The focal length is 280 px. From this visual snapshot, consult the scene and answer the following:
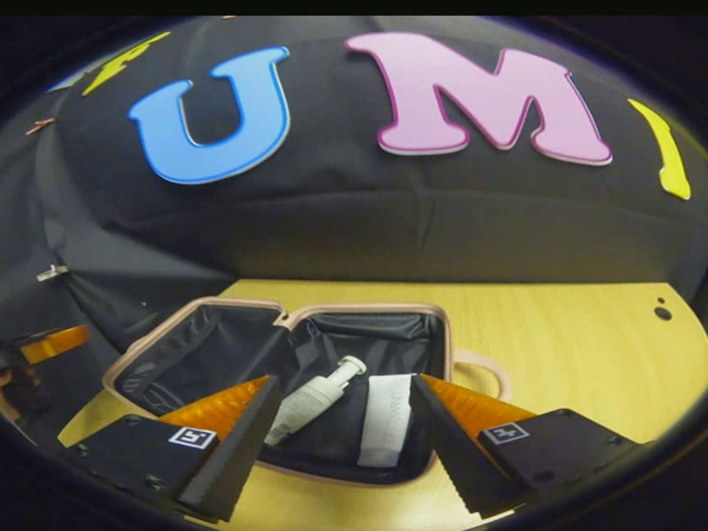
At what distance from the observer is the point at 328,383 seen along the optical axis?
0.964 feet

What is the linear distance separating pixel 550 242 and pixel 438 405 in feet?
1.371

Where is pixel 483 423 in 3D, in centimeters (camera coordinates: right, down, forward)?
(5.5, 7.1, 8.2)

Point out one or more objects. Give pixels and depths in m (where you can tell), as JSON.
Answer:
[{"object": "white pump bottle", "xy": [315, 400], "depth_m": 0.270}, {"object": "yellow wooden table", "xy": [574, 354]}, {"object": "white squeeze tube", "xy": [385, 420], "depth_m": 0.243}]

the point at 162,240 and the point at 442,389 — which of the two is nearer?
the point at 442,389

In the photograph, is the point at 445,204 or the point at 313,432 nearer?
the point at 313,432

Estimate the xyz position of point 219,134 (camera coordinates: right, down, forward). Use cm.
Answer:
(-21.3, -24.9, 35.0)

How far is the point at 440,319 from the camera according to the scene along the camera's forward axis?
32.9 cm

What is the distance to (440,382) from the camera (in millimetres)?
129

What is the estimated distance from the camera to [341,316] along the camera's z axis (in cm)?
38.9

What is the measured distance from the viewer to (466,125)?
0.295 meters

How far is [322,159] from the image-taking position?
367 mm

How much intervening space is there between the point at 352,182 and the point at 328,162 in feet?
0.160

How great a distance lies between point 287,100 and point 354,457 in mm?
517

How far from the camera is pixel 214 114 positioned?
1.067 feet

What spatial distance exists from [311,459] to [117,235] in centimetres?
64.8

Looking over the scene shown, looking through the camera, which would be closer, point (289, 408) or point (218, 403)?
point (218, 403)

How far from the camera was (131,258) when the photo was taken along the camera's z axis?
48.5 cm
